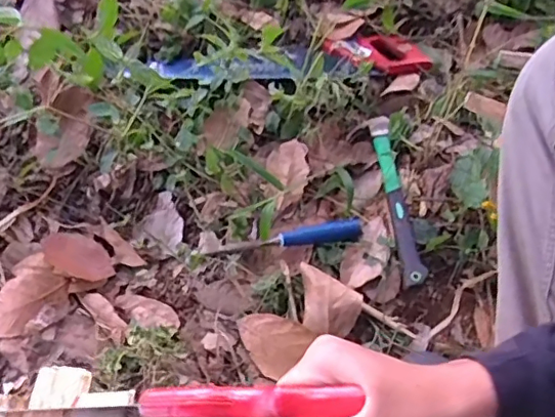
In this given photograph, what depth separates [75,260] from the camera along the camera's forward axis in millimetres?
746

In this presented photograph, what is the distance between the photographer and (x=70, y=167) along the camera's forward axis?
80.1cm

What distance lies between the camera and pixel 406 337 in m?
0.696

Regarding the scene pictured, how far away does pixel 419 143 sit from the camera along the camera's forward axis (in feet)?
2.624

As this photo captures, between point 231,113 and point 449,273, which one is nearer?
point 449,273

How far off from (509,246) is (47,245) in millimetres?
566

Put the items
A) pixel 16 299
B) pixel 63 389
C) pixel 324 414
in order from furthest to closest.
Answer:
pixel 16 299, pixel 63 389, pixel 324 414

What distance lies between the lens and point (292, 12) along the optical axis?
0.957 meters

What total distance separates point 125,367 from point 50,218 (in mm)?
243

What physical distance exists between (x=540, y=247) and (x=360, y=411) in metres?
0.258

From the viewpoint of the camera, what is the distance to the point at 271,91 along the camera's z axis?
0.835m

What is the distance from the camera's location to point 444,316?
28.63 inches

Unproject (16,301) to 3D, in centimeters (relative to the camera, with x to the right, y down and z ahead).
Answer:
(-31.8, 11.5, 70.1)

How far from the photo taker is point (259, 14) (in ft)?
3.115

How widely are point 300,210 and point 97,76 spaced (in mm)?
340

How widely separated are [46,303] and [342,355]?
1.617 ft

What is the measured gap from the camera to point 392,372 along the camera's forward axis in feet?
1.105

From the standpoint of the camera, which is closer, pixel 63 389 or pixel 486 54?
pixel 63 389

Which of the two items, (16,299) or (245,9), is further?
(245,9)

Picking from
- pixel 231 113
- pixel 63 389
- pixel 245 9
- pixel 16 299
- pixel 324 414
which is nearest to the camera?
pixel 324 414

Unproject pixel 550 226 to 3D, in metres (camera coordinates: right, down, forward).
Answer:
(0.226, 0.016, 0.471)

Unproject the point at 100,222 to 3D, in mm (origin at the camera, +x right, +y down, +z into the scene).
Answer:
(-235, 20, 768)

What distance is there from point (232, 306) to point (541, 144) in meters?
0.408
